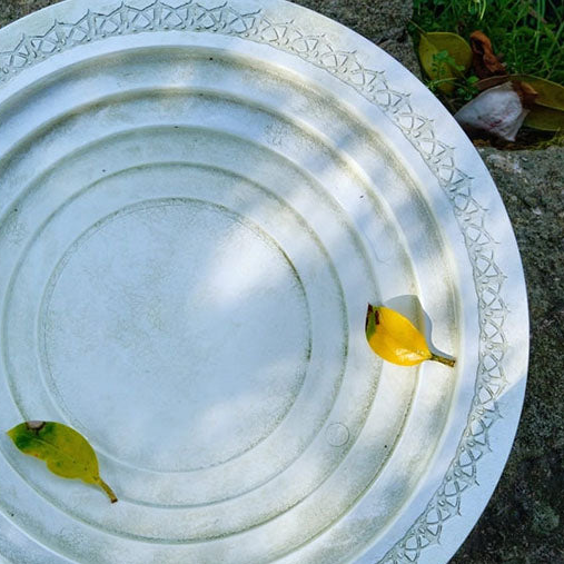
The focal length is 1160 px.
Q1. Can you tell if the white round platter is more than 31 cm away from the camera? True or false?
A1. true

Q2. How far into the scene is point 199,466, counting from the camera in cm?
A2. 67.4 cm

Q3. Compute the depth of the yellow leaf located at 60,451 in camera coordinates. [cm]
A3. 65.2 cm

Q4. Please estimate how far point 199,466 lies from the white round platter located at 174,335. [cm]
A4. 7.8 cm

Q5. Find the depth of point 403,256. [cm]
A5. 67.2 cm

Q6. I'd like the distance from the camera to point 241,521. [cm]
A6. 66.8 cm

